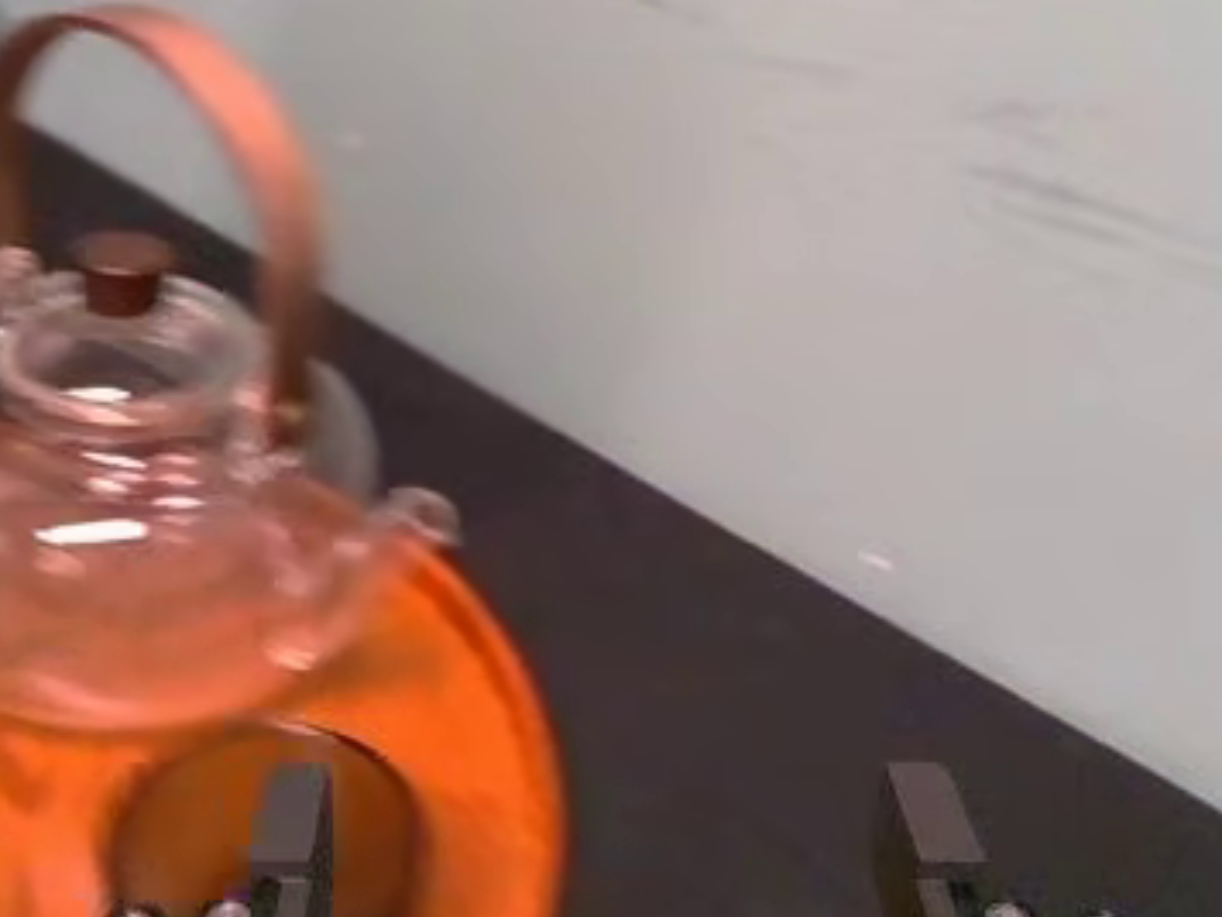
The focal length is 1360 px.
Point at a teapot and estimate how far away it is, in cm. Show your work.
Location: (159, 540)
Edge pixels: (185, 22), (185, 722)
Apparent size = 722 - 22 = 700 px
Actual size: about 18.1 cm
Distance = focal length * actual size / apparent size = 1360 * 18.1 / 700 = 35.2 cm
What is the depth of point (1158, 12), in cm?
37.4
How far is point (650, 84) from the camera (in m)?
0.50
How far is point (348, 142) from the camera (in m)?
0.62
